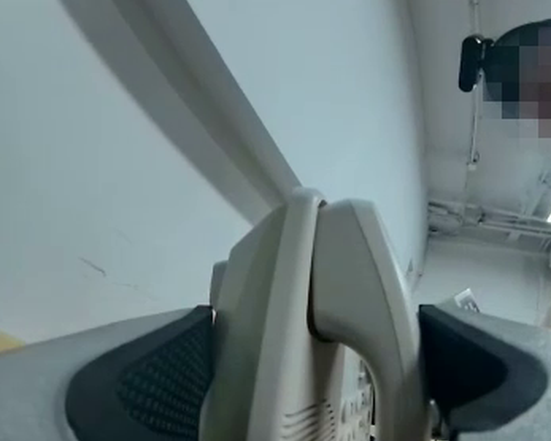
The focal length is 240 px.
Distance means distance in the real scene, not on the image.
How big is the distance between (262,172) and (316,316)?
790 mm

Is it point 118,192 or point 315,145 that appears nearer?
point 118,192

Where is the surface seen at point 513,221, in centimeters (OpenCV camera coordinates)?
(278.0, 9.5, 199.4)

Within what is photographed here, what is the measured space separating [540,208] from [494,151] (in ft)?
3.38

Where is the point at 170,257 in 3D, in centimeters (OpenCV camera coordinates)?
(-29.1, 10.5, 66.8)

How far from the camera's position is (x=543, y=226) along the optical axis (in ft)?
5.77

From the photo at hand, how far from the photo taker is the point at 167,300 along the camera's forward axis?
0.68 meters

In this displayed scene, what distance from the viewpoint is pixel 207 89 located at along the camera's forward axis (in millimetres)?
599

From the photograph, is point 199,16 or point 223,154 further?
point 223,154

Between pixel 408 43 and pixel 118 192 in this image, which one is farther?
pixel 408 43

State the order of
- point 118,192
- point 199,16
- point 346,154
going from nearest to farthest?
point 199,16 < point 118,192 < point 346,154

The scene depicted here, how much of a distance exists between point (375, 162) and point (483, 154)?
155.3 centimetres

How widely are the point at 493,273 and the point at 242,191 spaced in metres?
3.38

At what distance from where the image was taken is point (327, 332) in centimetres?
7.1

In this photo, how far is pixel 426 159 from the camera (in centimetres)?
205.8

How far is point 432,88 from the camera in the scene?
4.925 feet

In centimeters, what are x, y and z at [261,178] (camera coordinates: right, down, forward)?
(-5.2, -14.6, 84.1)

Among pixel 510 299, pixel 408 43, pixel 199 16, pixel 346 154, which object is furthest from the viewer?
pixel 510 299

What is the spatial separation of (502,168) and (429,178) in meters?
0.80

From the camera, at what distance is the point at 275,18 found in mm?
509

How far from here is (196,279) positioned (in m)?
0.74

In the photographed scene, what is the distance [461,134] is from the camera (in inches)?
64.97

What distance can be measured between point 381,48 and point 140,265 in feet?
4.49
